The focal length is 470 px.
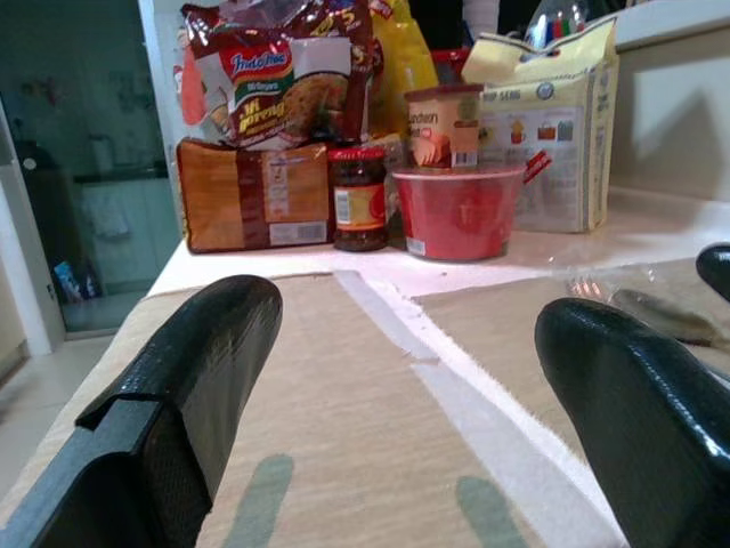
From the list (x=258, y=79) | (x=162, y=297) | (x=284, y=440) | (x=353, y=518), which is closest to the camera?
(x=353, y=518)

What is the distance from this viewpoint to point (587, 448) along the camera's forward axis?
0.086 meters

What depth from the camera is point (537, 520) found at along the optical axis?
15.3 centimetres

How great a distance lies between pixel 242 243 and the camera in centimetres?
52.9

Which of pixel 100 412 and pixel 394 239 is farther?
pixel 394 239

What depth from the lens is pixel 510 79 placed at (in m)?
0.519

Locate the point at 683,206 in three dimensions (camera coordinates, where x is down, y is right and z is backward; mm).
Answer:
(-73, 352, -518)

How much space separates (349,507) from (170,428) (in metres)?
0.120

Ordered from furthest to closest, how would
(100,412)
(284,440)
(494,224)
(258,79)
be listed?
1. (258,79)
2. (494,224)
3. (284,440)
4. (100,412)

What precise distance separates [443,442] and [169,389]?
0.503 feet

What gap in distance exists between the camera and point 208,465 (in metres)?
0.074

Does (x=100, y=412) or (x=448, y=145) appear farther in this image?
(x=448, y=145)

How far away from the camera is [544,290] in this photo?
13.96 inches

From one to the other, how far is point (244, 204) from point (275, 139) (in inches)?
3.13

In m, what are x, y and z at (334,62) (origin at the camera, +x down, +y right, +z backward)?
(-0.218, -0.038, -0.481)

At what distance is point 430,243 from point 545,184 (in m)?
0.176

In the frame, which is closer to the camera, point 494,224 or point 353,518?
point 353,518

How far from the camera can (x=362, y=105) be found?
51.7 centimetres

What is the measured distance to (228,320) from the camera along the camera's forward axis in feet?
0.268

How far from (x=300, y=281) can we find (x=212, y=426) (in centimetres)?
33.9

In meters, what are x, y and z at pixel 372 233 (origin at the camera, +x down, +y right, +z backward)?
(-0.040, 0.001, -0.500)

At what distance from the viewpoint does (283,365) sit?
0.266 m

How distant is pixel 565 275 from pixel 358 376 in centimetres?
22.8
